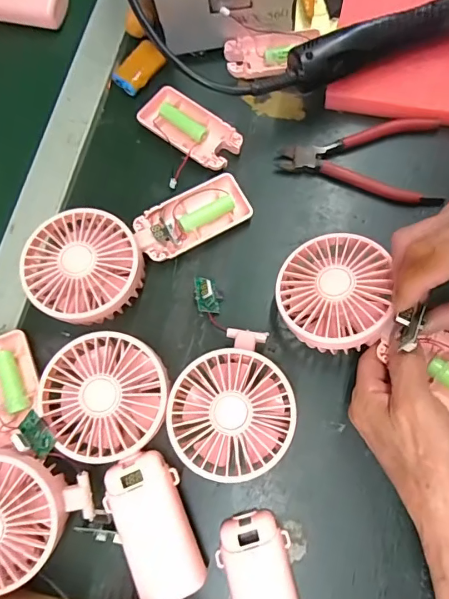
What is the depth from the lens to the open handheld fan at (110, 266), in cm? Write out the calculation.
Edge pixels: (27, 299), (230, 173)
Actual span across the line of sight ~ 19.6 cm
Span in pixels = sqrt((230 - 27)**2 + (299 - 173)**2) = 239 px
Focal length ~ 440 px
Depth = focal length * actual span / span in pixels = 440 * 19.6 / 239 = 36.1 cm
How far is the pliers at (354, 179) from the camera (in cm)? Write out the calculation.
Edge pixels: (276, 157), (444, 201)
Actual span across the line of sight ~ 15.8 cm
Span in pixels = sqrt((444 - 276)**2 + (201 - 157)**2) = 174 px
Depth = focal length * actual span / span in pixels = 440 * 15.8 / 174 = 40.0 cm
